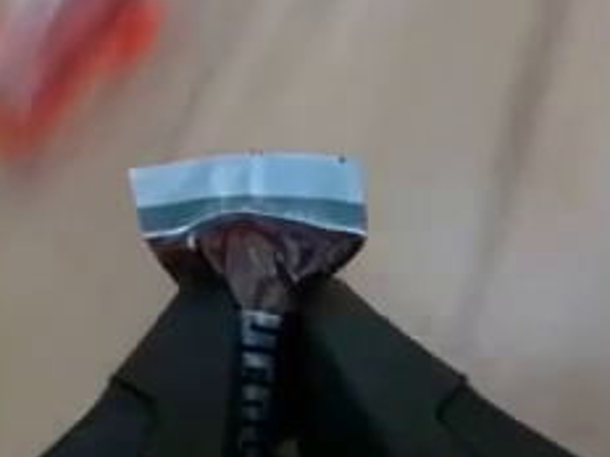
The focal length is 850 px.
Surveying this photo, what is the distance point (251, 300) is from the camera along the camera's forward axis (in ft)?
0.315

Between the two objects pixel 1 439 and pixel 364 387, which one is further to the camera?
pixel 1 439

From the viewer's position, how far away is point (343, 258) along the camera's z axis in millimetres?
103

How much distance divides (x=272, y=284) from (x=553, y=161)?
76 millimetres

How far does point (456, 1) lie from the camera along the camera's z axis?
157mm

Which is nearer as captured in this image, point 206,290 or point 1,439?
point 206,290

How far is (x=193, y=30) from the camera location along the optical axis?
0.154m

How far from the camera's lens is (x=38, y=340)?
14.7 cm

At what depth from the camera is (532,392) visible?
15.1 cm

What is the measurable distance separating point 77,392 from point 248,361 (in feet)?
0.232

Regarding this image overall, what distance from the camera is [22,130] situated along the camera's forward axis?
14.8cm

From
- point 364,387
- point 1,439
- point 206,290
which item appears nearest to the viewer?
point 364,387

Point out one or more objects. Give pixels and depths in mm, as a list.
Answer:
- loose candy [38, 80]: 147 mm
- dark bar [248, 219]: 99 mm

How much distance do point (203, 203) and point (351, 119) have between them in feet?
0.199

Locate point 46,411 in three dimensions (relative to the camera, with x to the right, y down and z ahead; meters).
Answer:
(-0.045, 0.032, 0.146)

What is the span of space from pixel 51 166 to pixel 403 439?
0.335ft

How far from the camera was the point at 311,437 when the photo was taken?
0.085 metres

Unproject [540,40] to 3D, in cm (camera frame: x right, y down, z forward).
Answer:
(4.1, -3.4, 15.7)
